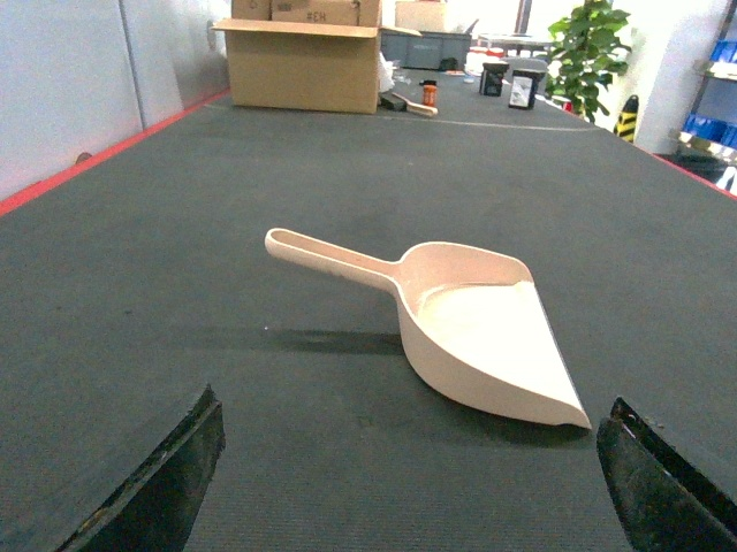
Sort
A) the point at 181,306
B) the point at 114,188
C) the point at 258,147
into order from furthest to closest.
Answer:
the point at 258,147 → the point at 114,188 → the point at 181,306

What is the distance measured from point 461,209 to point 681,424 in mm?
492

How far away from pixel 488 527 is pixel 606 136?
1370 mm

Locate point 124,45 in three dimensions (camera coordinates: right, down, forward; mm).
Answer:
(-595, -567, 1075)

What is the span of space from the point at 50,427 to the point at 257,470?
16.7 centimetres

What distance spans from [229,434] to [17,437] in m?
0.154

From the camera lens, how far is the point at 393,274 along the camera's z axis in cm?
45.3

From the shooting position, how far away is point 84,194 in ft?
2.514

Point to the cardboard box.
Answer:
(306,62)

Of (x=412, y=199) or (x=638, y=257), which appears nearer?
(x=638, y=257)

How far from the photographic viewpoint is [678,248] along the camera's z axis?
0.693 metres

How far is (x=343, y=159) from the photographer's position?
1.019 m

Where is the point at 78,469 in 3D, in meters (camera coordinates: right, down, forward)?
(-0.207, 0.127, 0.316)

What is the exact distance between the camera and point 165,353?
42.5 cm

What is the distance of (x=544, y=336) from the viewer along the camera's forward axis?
466 millimetres

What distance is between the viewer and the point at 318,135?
120.8cm

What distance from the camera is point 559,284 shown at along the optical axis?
0.575 m

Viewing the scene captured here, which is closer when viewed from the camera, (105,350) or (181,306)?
(105,350)
